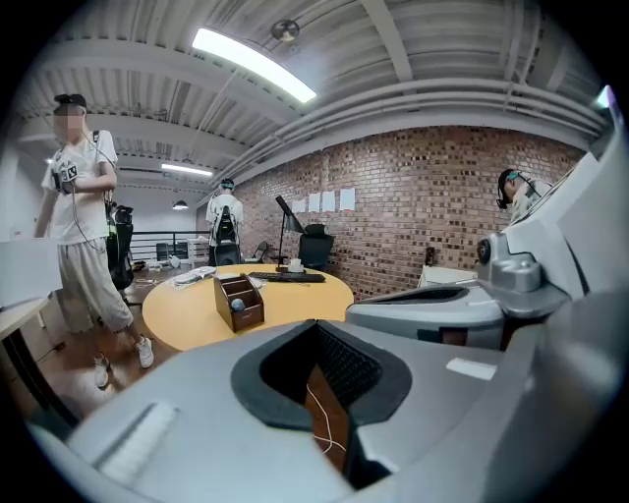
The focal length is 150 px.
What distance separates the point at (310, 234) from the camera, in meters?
1.958
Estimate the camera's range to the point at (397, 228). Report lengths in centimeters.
160.7
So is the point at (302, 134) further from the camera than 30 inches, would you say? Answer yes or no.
Yes.
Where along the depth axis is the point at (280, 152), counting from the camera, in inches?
109.6
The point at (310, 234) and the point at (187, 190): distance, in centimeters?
522.1
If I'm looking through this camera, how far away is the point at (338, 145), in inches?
78.5
